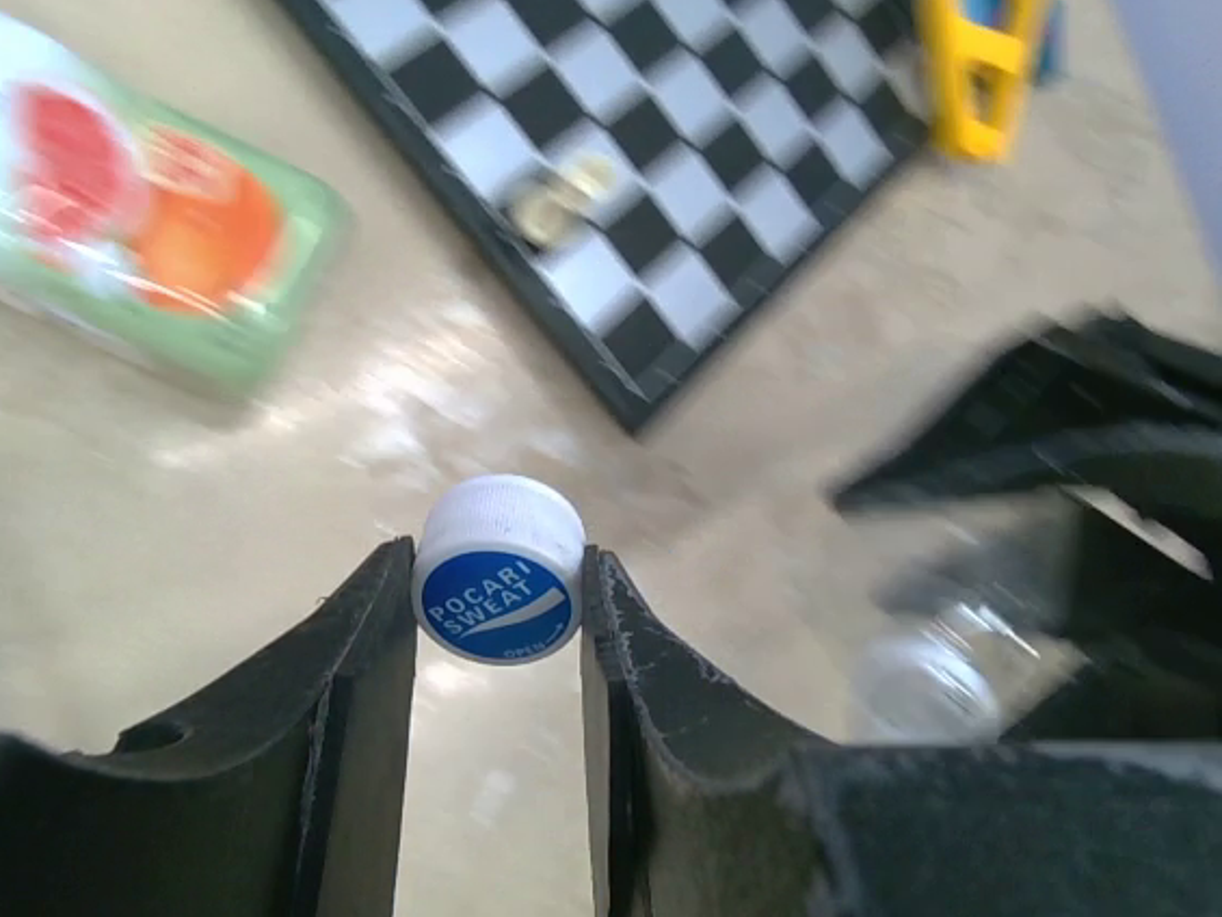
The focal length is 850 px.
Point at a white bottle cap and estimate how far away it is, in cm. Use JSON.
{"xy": [498, 561], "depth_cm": 13.2}
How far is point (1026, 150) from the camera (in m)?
0.556
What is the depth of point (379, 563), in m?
0.129
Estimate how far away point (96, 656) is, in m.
0.297
